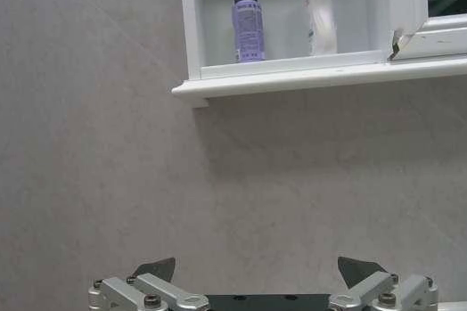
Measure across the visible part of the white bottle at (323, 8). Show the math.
Real size ≈ 3.5 cm
Endpoints: (308, 10), (332, 8)
Apparent size = sqrt((332 - 308)^2 + (10 - 8)^2) = 24 px
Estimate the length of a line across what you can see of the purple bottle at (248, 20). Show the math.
Real size ≈ 4.0 cm
Endpoints: (234, 22), (261, 20)
Apparent size = sqrt((261 - 234)^2 + (22 - 20)^2) = 27 px
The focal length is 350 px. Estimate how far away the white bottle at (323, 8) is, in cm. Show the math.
Distance = focal length * real size / apparent size = 350 * 3.5 / 24 = 51.0 cm
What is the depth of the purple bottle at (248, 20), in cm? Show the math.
Distance = focal length * real size / apparent size = 350 * 4.0 / 27 = 51.9 cm
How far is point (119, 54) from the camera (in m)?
0.61
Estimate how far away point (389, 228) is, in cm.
59.5
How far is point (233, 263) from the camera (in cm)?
62.4
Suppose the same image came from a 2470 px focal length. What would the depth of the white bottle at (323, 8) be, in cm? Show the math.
Distance = focal length * real size / apparent size = 2470 * 3.5 / 24 = 360.2 cm
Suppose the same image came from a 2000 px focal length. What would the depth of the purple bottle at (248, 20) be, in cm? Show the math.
Distance = focal length * real size / apparent size = 2000 * 4.0 / 27 = 296.3 cm
